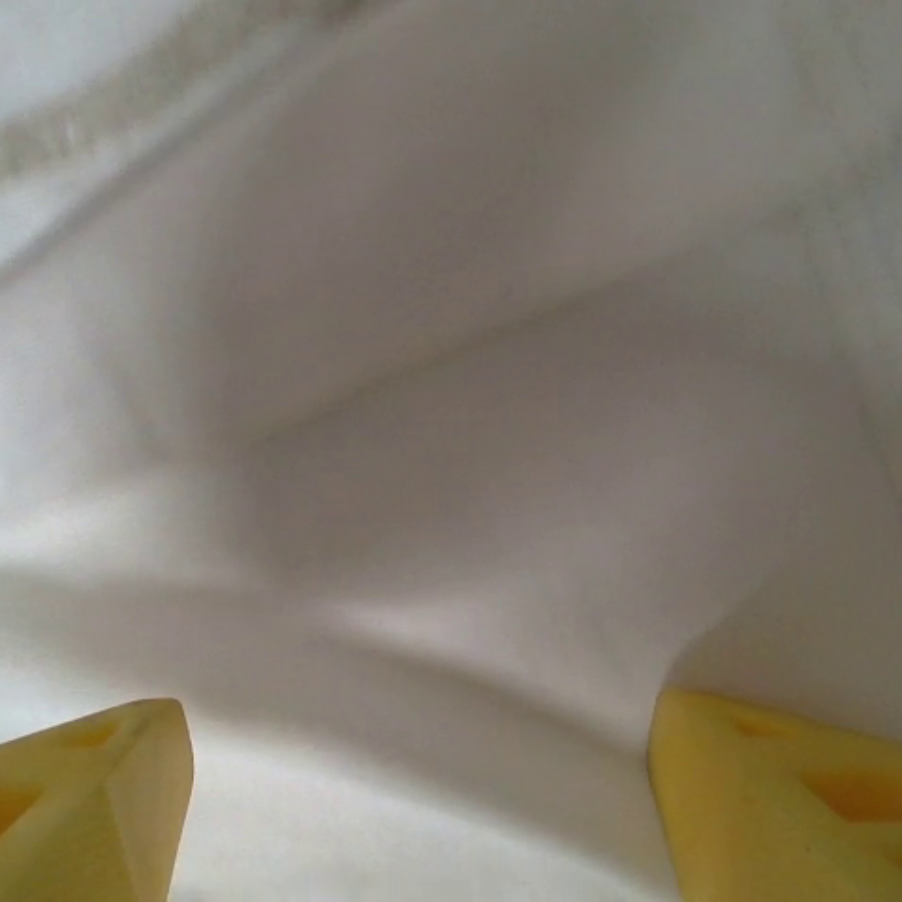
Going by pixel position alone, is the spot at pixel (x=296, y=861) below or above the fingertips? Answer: below
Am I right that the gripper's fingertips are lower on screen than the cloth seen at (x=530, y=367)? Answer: yes
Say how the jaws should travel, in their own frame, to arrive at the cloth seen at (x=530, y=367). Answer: 1.4 centimetres right / 4.1 centimetres up / 2.0 centimetres forward
